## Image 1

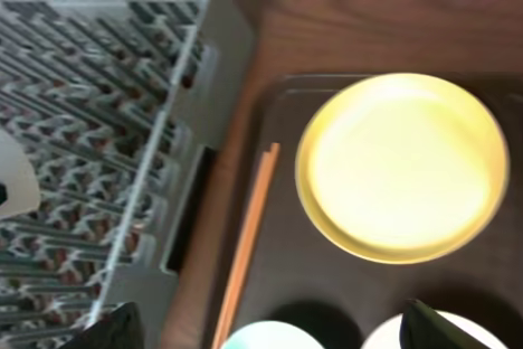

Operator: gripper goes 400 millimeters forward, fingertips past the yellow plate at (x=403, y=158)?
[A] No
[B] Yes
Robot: [B] Yes
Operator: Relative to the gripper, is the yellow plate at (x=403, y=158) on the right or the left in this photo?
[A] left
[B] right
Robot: [B] right
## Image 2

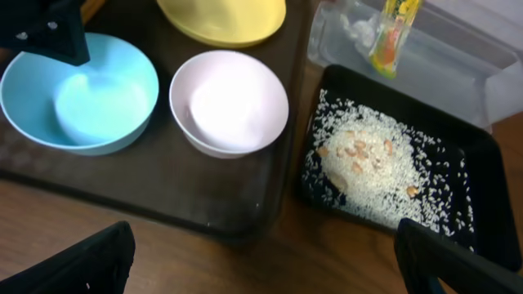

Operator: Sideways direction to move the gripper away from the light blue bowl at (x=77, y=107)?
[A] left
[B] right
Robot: [B] right
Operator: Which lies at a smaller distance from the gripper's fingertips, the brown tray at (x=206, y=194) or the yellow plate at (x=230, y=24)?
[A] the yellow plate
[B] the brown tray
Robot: [B] the brown tray
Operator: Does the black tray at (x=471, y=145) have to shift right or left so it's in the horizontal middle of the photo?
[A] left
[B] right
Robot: [A] left
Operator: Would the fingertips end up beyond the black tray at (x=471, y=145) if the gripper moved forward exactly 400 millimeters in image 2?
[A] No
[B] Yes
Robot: [B] Yes
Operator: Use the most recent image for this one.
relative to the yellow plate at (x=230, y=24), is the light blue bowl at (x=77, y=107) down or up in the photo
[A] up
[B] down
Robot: [B] down
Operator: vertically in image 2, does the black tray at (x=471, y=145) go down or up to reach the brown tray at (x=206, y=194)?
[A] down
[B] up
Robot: [A] down
